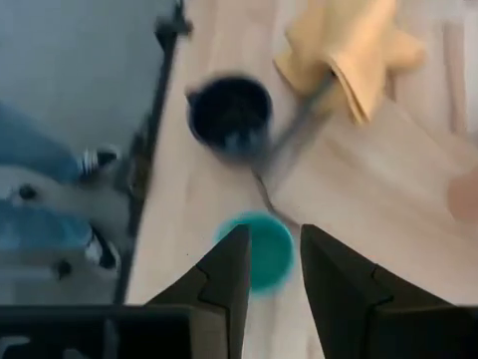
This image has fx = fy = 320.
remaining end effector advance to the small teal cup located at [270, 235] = 19 cm
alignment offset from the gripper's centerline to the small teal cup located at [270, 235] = 1 cm right, 11 cm down
